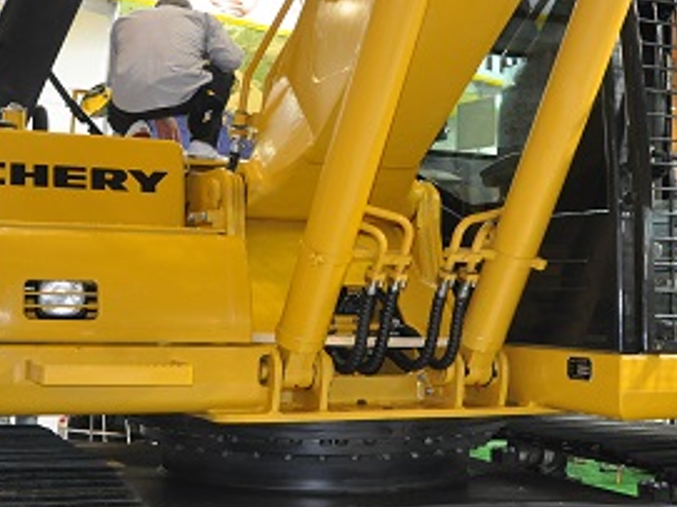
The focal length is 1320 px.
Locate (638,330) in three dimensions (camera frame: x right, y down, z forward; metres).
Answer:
(0.74, 0.19, 3.22)

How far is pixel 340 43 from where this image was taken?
124 inches

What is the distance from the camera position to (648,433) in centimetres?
445

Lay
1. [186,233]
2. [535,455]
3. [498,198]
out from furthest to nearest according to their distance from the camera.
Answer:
[535,455]
[498,198]
[186,233]

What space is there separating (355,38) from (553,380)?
1.05 metres

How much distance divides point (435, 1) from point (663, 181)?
951mm

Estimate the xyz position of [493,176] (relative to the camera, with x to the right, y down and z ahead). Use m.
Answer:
(0.47, -0.23, 3.98)

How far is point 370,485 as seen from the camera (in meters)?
3.71

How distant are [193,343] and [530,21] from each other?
140cm

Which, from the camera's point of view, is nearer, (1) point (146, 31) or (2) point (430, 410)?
(2) point (430, 410)

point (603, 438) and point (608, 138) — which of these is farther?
point (603, 438)

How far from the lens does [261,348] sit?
320 cm

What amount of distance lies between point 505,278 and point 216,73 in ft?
5.17

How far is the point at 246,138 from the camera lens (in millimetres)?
3742

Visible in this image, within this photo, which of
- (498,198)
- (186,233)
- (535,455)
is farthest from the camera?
(535,455)

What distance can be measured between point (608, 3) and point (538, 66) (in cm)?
92

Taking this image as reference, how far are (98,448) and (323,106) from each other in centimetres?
185

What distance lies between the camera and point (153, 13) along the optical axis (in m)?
4.30

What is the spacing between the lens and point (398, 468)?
375cm

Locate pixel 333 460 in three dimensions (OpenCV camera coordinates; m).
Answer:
(-0.01, 0.57, 3.67)

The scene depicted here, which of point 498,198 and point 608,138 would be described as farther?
point 498,198

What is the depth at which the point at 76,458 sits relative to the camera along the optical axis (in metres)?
3.44

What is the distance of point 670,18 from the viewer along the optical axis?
11.7 feet
